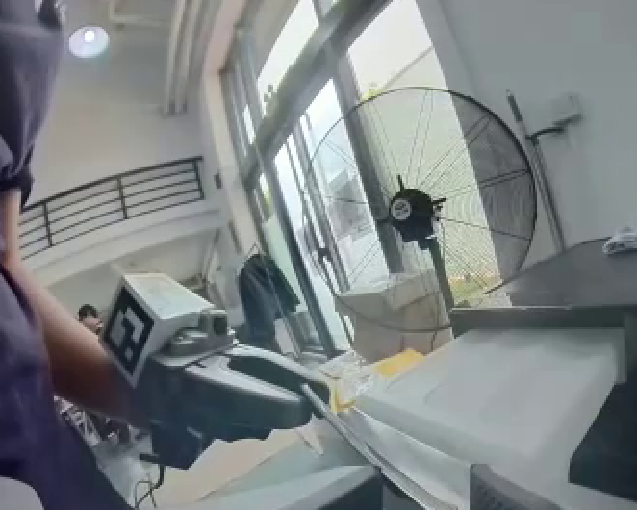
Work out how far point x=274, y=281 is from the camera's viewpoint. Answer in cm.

Point x=274, y=281 sits about 336.6 cm away.

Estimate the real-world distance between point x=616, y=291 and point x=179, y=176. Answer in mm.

Around 5760 mm.

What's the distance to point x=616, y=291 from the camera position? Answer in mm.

Point x=616, y=291 sits about 156 mm away.

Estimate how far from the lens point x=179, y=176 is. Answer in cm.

About 511.6 cm.

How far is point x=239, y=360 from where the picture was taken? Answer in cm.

I'd say 26.0 cm.

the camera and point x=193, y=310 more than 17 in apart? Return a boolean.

False

